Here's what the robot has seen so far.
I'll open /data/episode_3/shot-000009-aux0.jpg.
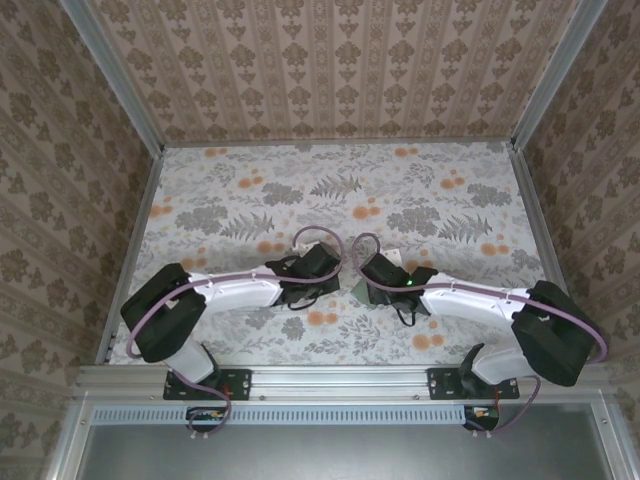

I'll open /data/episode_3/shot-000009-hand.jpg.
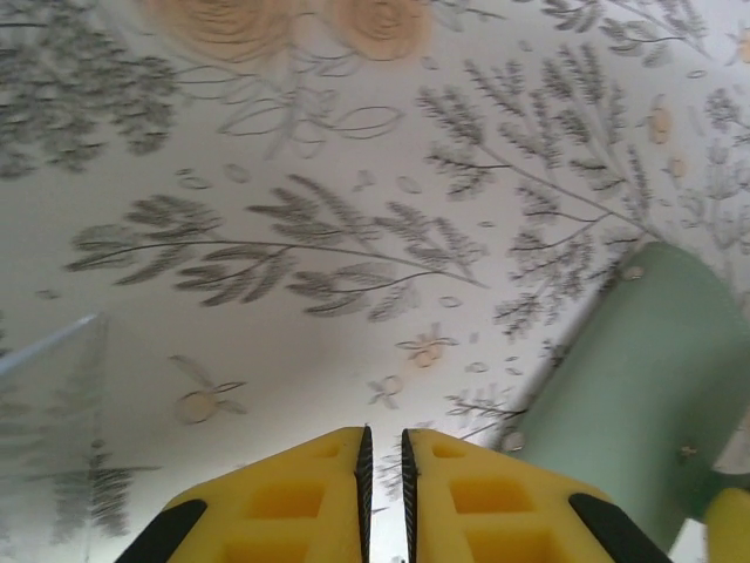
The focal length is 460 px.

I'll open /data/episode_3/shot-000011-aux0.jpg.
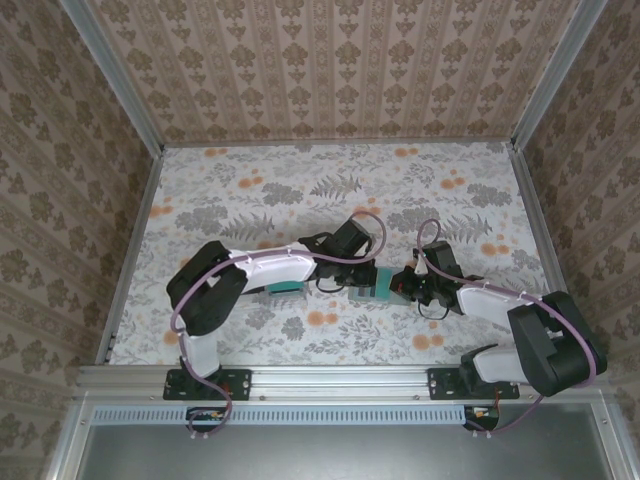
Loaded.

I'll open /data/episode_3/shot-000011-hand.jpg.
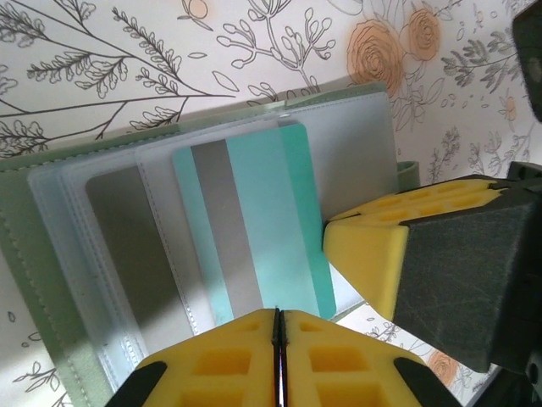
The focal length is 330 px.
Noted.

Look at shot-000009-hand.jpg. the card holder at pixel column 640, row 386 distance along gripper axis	5.7 cm
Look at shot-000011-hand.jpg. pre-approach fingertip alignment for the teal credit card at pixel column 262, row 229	left: 0.6 cm / up: 1.0 cm
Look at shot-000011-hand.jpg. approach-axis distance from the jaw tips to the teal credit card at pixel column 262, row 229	3.7 cm
